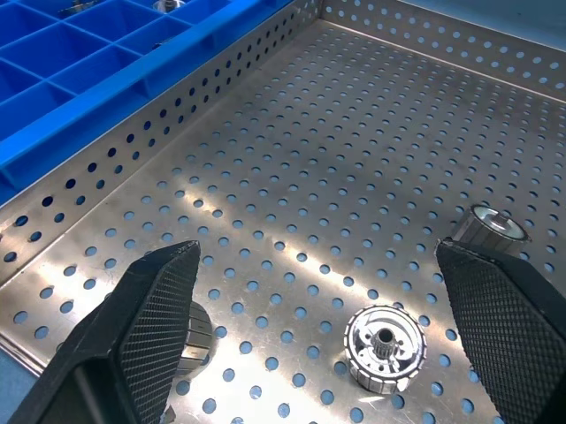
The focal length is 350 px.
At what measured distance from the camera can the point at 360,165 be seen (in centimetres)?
28.3

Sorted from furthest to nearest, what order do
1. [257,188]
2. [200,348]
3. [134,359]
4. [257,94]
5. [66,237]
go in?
[257,94] → [257,188] → [66,237] → [200,348] → [134,359]

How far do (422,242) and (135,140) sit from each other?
0.210 m

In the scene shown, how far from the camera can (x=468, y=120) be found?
1.099 ft

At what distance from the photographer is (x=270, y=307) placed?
20.3cm

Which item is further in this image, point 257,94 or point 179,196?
point 257,94

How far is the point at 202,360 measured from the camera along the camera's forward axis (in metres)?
0.174

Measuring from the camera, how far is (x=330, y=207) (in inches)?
9.99

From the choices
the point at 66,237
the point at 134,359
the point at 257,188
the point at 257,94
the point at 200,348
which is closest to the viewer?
the point at 134,359

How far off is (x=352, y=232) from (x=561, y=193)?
18.8 cm

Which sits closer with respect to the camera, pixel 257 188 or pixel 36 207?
pixel 36 207

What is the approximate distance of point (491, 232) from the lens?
20.8 centimetres

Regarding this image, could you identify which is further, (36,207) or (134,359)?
(36,207)

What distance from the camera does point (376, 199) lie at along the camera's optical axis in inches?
10.27

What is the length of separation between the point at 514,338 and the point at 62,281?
218mm

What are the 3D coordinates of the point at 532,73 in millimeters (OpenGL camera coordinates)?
(258, 139, -348)

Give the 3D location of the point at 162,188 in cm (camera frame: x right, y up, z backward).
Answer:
(-8.2, 1.6, -24.8)

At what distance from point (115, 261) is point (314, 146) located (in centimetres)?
17.3

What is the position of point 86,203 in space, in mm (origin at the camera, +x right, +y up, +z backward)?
(-124, 5, -225)

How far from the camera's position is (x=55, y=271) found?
0.205 m

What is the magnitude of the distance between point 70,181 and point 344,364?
189 millimetres

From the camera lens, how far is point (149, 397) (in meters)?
0.068
